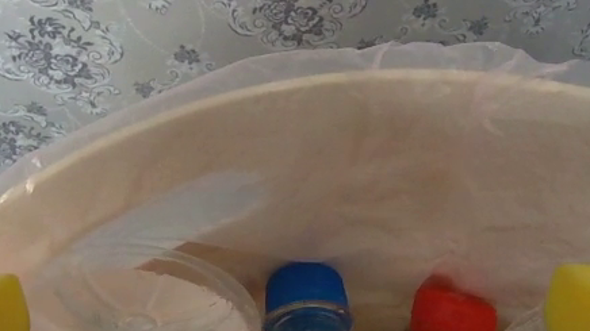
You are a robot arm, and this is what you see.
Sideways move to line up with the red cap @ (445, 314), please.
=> 2.3 inches to the right
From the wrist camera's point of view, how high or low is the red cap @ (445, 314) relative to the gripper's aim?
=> 3.2 inches down
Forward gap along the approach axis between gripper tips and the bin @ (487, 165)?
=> 1.8 inches
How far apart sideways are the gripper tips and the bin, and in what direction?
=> 2.1 inches to the right
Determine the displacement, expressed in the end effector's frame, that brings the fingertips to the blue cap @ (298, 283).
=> 0.2 inches to the right, 2.8 inches down, 2.9 inches forward
